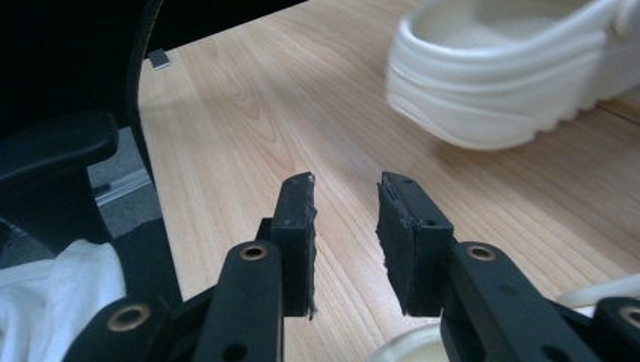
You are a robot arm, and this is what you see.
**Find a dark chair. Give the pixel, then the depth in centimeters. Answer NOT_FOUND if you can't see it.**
(52, 159), 33.2 cm

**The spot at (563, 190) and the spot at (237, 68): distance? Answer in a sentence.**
It comes to 32.3 cm.

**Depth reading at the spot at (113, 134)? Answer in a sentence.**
The camera is 37.2 cm from the spot at (113, 134).

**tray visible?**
No.

